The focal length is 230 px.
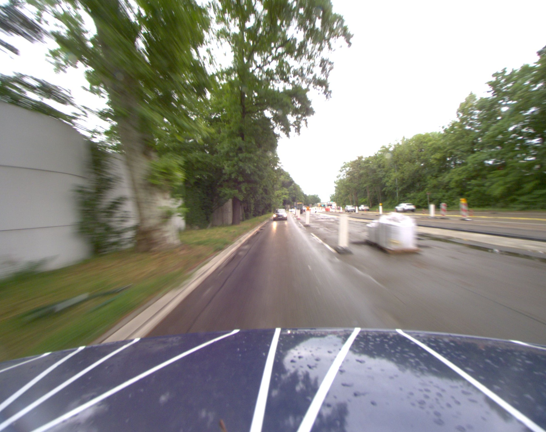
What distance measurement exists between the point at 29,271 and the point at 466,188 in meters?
46.8

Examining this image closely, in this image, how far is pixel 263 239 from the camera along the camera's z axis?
12.7 meters

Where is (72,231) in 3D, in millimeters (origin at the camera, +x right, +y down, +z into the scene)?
(-5965, 470, 7170)

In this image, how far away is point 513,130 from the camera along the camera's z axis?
23.2 meters

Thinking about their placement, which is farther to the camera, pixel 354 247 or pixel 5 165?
pixel 354 247

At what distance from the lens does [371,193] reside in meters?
71.6

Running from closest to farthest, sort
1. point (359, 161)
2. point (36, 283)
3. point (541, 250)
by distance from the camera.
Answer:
point (36, 283) → point (541, 250) → point (359, 161)

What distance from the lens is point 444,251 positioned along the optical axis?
320 inches

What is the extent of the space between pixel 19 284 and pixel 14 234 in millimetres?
1262

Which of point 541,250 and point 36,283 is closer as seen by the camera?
point 36,283

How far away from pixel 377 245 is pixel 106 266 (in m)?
8.59

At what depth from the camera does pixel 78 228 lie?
734 centimetres

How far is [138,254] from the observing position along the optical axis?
6993 mm

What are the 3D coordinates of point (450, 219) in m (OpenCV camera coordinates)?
(15.56, 0.27, 20.20)

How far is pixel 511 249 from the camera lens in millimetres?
7975

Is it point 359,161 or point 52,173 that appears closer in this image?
point 52,173

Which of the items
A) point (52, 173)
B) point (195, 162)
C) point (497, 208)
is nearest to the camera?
point (52, 173)

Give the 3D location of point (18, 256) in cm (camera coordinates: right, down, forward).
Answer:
(-611, 96, 584)

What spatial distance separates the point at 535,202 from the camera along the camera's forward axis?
22.4 metres

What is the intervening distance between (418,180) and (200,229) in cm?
5328

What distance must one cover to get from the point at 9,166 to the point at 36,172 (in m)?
0.51

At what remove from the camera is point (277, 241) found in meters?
11.6

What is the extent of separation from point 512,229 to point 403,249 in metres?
9.63
